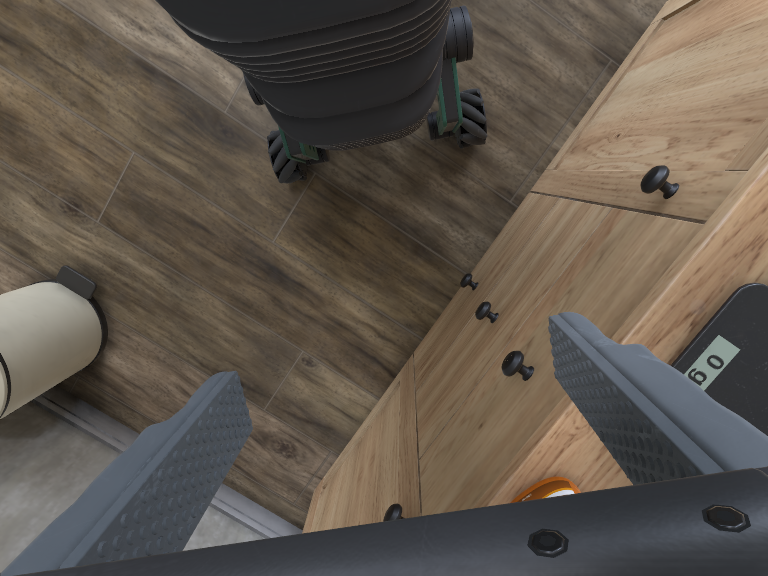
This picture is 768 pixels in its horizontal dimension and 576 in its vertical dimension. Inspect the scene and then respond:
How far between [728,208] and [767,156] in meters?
0.05

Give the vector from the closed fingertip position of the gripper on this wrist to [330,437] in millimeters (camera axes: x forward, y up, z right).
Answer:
(1193, -371, -148)

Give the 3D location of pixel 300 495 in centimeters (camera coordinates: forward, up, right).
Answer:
(142.0, -57.5, -23.2)

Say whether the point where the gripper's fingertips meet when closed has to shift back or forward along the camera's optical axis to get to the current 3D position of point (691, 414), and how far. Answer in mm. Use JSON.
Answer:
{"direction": "back", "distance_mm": 83}

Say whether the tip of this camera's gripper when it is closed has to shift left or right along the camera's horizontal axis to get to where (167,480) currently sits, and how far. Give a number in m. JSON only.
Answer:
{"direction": "left", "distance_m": 0.058}

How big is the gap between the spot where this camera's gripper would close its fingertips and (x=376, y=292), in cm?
109.8

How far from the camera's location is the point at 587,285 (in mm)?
615

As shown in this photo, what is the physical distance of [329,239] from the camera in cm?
125.6

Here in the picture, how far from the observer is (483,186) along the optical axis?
3.979 ft

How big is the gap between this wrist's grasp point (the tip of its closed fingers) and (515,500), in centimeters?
37.3

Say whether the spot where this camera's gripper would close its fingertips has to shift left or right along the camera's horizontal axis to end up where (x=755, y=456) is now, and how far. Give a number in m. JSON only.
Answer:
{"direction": "right", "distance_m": 0.058}

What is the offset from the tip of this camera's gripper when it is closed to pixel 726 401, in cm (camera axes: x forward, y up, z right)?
(26.6, -6.9, 29.6)

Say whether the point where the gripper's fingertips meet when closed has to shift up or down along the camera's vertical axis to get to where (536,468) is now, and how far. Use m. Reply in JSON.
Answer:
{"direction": "down", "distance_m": 0.142}

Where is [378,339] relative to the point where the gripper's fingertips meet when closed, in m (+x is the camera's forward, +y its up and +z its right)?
(1.126, -0.101, -0.018)

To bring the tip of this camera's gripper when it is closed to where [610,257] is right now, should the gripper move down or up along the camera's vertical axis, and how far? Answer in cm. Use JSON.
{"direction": "up", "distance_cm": 6.7}

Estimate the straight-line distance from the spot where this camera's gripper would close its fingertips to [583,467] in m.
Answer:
0.38

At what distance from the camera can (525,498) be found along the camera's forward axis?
0.48 metres

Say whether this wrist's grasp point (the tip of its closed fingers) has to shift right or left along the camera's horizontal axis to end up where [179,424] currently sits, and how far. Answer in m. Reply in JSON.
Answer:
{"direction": "left", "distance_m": 0.062}

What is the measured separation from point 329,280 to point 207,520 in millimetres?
685

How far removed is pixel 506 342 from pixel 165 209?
920 mm
